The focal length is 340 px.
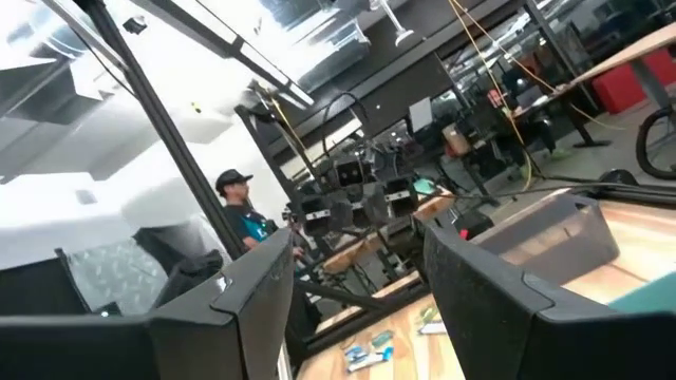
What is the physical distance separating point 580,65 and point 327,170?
5.10 m

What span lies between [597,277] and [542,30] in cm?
507.3

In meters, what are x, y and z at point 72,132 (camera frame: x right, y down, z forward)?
(-2.443, -0.501, 3.155)

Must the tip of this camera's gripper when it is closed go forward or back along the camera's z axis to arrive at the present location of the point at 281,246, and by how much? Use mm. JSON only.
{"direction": "back", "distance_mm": 20}

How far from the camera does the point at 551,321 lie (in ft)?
0.19

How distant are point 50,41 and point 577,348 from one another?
9.934 ft

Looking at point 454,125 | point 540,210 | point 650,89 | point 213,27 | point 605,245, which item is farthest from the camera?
point 454,125

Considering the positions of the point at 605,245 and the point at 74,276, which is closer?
the point at 605,245

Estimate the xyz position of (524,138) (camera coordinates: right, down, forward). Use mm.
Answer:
(2253, -577, 4126)

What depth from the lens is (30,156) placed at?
10.012 feet

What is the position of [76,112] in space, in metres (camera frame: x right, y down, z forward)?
(-1.991, -0.569, 2.612)

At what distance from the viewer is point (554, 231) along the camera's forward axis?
62.0cm

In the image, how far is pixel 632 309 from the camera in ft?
1.08

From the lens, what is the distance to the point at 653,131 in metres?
2.94

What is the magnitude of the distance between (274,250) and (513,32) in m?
5.37

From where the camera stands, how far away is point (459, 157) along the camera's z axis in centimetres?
415.1

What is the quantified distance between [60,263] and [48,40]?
58.49 inches

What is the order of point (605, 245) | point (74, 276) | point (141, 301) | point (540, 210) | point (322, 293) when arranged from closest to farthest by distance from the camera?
1. point (605, 245)
2. point (540, 210)
3. point (322, 293)
4. point (74, 276)
5. point (141, 301)

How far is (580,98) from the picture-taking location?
4425mm

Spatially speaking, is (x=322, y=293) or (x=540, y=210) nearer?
(x=540, y=210)

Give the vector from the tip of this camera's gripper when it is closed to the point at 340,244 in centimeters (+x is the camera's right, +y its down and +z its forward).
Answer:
(1.1, 31.7, 190.7)

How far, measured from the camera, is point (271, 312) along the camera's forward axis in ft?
0.25

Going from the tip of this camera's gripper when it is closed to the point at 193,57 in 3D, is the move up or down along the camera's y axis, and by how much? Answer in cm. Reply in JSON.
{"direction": "up", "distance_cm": 110.0}

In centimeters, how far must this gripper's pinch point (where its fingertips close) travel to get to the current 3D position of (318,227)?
46.2

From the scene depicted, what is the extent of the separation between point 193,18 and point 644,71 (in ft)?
11.48

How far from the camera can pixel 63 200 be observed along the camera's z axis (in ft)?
10.88
